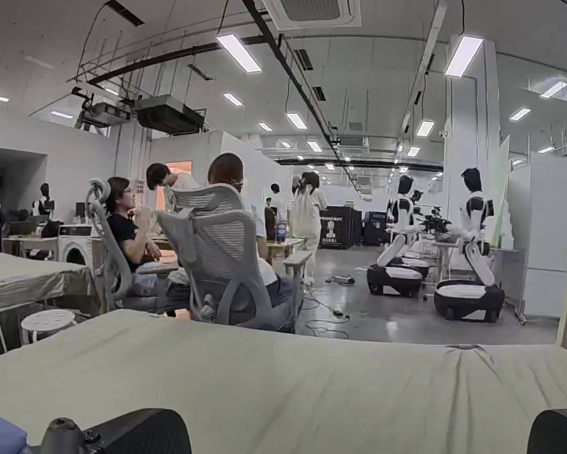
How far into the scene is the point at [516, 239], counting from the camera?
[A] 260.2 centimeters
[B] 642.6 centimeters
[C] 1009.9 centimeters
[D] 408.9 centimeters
A
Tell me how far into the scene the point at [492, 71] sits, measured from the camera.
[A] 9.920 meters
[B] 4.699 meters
B
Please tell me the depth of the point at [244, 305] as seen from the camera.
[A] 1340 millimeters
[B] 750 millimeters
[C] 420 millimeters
A
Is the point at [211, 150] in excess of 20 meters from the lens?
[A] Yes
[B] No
B
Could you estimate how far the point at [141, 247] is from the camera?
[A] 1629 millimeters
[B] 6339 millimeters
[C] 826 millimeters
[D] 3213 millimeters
A
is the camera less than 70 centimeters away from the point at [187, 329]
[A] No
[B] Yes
A
